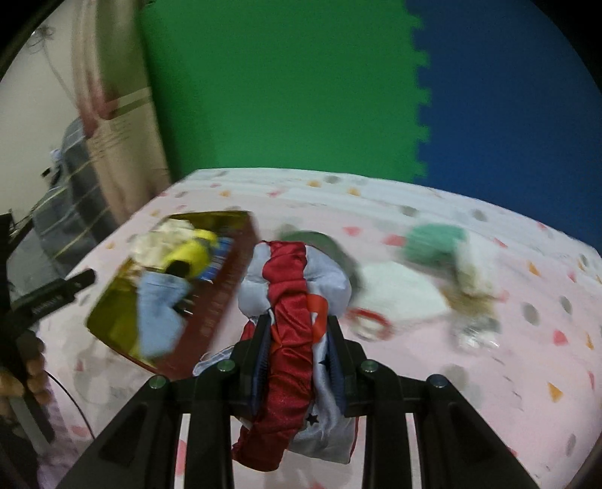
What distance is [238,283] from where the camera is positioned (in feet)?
0.91

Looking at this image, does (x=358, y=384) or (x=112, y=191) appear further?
(x=112, y=191)

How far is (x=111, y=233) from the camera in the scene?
0.72 meters

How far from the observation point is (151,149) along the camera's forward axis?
22.46 inches

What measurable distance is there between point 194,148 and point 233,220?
49.5 centimetres

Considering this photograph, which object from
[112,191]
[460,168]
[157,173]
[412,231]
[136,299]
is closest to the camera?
[412,231]

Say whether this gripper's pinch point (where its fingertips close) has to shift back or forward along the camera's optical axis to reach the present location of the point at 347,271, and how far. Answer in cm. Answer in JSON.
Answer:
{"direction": "forward", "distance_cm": 11.0}

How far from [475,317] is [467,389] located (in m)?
0.07

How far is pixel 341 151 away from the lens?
43.7cm

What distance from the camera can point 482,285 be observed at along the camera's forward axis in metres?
0.17

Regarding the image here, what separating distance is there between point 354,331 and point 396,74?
41.4 centimetres

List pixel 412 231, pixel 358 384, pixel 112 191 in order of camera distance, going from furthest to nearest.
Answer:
pixel 112 191, pixel 412 231, pixel 358 384

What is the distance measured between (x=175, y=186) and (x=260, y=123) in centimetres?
31.4

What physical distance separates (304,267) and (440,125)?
1.295ft

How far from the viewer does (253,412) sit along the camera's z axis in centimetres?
6.5

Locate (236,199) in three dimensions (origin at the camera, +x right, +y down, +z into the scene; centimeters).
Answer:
(-12.4, -12.4, 45.0)

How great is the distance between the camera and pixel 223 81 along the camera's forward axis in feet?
1.41

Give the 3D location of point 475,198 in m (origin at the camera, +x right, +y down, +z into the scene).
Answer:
(0.341, -0.117, 0.336)

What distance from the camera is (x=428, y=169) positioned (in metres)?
0.37

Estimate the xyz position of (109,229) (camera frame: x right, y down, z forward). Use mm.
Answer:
(-764, -125, 706)

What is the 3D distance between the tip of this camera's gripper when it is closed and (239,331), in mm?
127

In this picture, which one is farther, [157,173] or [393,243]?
[157,173]

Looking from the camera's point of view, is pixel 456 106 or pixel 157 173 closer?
pixel 456 106

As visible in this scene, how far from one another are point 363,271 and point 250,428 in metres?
0.20

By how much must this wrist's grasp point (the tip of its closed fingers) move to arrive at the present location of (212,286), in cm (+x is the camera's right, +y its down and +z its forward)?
(-8.8, -0.9, 9.7)

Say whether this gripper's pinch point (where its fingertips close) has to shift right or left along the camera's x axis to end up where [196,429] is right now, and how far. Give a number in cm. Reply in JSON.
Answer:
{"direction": "left", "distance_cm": 2.9}

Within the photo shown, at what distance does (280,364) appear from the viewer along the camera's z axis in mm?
95
